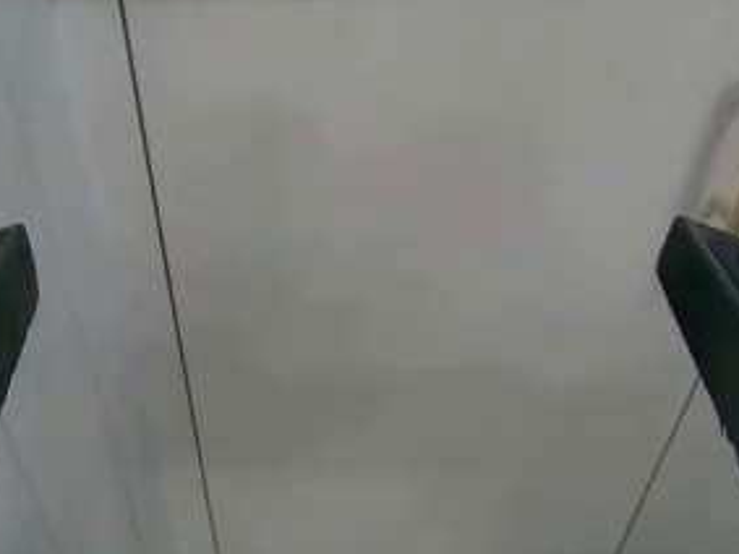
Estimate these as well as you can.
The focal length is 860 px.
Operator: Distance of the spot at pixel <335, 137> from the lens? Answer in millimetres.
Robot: About 453 mm.
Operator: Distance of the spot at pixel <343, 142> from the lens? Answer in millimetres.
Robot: About 457 mm.
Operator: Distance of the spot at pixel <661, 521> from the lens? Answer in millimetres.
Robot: About 742 mm.
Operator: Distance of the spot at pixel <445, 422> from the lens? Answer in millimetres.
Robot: About 627 mm.
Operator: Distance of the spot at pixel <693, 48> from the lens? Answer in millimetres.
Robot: About 442 mm.
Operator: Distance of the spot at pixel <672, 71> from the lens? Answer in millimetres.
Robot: About 450 mm.
